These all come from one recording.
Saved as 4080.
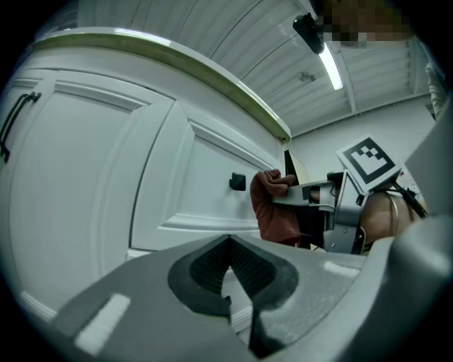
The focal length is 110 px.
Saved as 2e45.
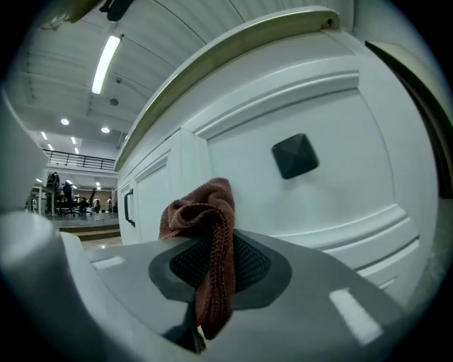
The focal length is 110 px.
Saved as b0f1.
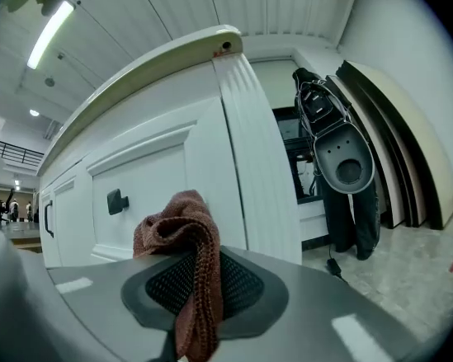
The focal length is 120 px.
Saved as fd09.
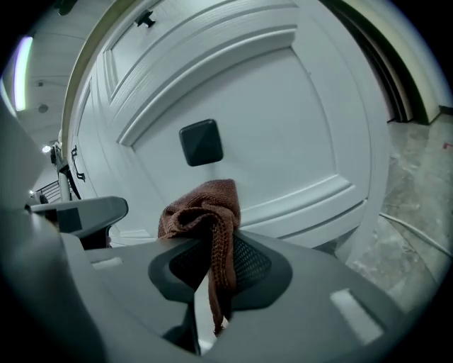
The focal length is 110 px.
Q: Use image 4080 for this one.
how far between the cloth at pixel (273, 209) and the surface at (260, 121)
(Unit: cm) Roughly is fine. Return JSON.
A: {"answer_cm": 25}
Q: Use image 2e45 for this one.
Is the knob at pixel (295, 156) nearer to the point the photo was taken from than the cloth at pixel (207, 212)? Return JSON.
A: {"answer": true}
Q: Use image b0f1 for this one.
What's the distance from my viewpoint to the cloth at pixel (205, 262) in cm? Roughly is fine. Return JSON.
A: {"answer_cm": 9}
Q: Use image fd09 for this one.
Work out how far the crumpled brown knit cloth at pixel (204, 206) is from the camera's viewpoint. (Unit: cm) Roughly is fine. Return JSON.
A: {"answer_cm": 10}
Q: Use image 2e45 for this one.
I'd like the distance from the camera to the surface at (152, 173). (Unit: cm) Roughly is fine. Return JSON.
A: {"answer_cm": 22}
